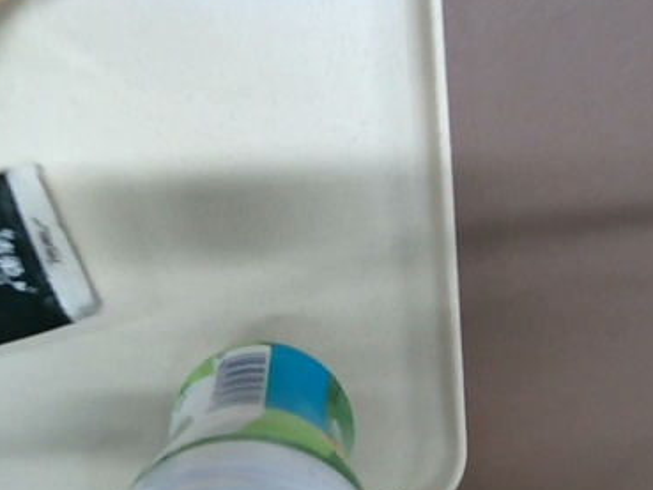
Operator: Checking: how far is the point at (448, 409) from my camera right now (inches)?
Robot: 9.9 inches
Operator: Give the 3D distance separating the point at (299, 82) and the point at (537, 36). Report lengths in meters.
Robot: 0.076 meters
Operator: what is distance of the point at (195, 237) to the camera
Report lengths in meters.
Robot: 0.238 meters
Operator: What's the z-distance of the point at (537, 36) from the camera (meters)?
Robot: 0.219 meters
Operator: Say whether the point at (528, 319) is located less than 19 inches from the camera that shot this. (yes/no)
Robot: yes
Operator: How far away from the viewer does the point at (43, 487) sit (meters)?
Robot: 0.268 meters
